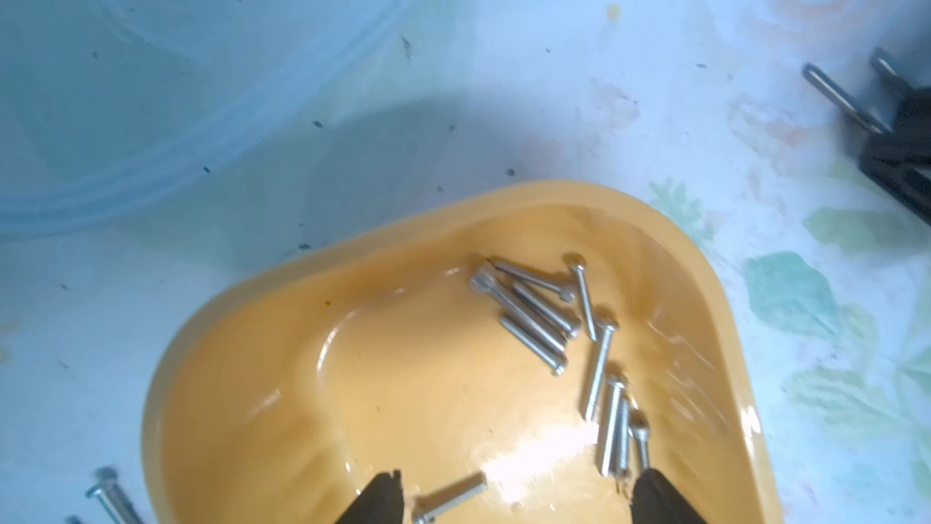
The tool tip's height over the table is 6.8cm.
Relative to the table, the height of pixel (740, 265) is 0.0cm.
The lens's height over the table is 15.7cm.
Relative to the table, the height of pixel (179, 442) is 5.9cm.
